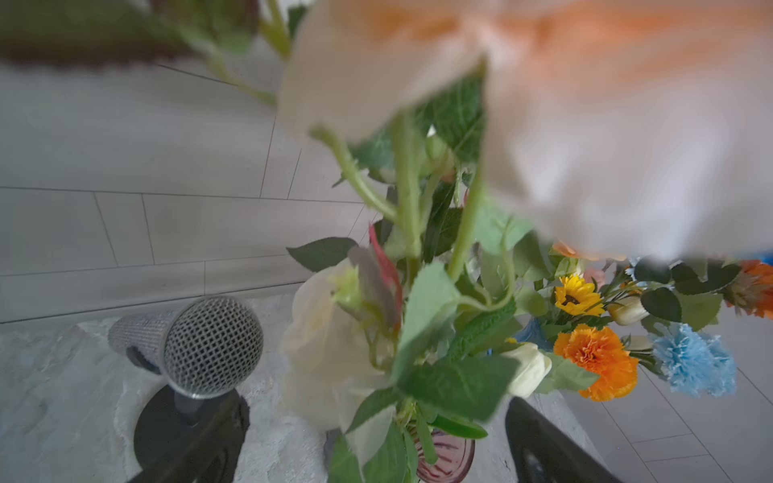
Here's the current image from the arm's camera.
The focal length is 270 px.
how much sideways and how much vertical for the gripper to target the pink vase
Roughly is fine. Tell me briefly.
77 mm to the right and 193 mm down to line up with the pink vase.
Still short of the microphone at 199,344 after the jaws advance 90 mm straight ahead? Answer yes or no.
no
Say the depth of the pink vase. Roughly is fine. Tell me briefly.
I'd say 264 mm.
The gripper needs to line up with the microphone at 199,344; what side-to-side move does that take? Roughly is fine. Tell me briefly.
90 mm to the left, approximately.
